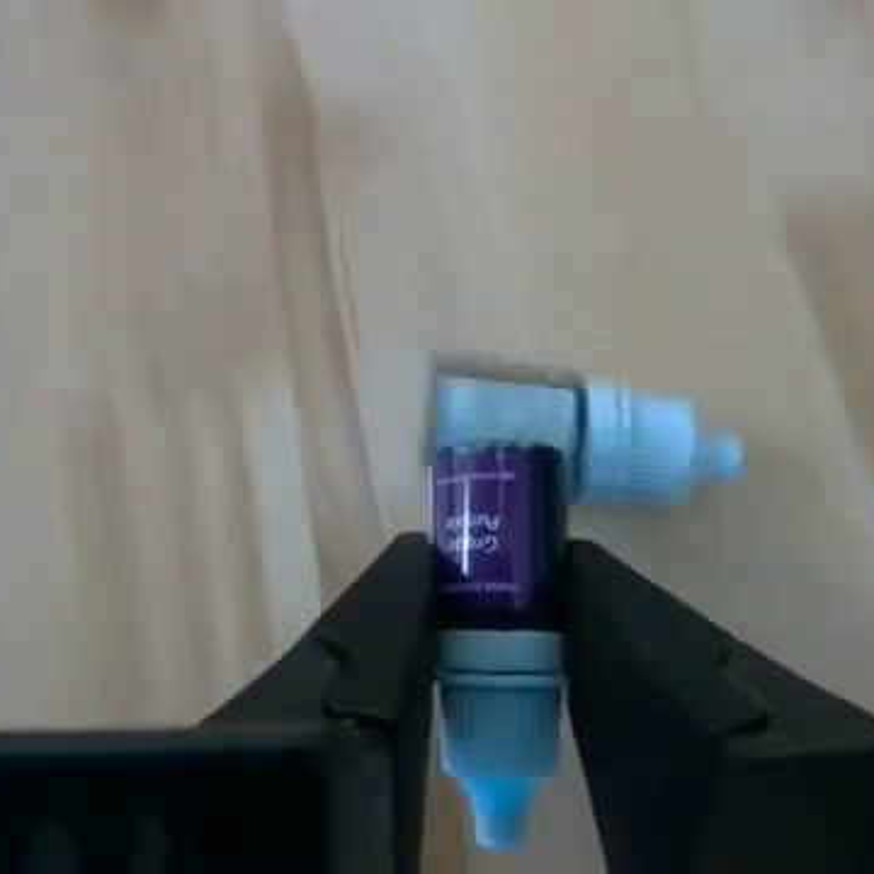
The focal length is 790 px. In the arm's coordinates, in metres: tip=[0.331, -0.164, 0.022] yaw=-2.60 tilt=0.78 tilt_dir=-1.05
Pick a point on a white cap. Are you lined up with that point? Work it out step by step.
White cap: at (649, 450)
Where the gripper would land if it went straight down: (514, 580)
Gap right in the picture ≈ 0.022 m
Gap up in the picture ≈ 0.022 m
Picture right, in the arm's axes = (cos(yaw), sin(yaw)) = (cos(-2.60), sin(-2.60)) = (-0.857, -0.516)
Picture up, in the arm's axes = (-sin(yaw), cos(yaw)) = (0.516, -0.857)
Move = gap right × picture right + gap up × picture up = 0.022 × (-0.857, -0.516) + 0.022 × (0.516, -0.857) = (-0.008, -0.030) m
Target = tip + move = (0.331, -0.164) + (-0.008, -0.030) = (0.323, -0.194) m
Length of the move = √((-0.008)² + (-0.030)²) = 0.031 m
Lined up (within 0.02 m)? 0.031 ≥ 0.02, so no
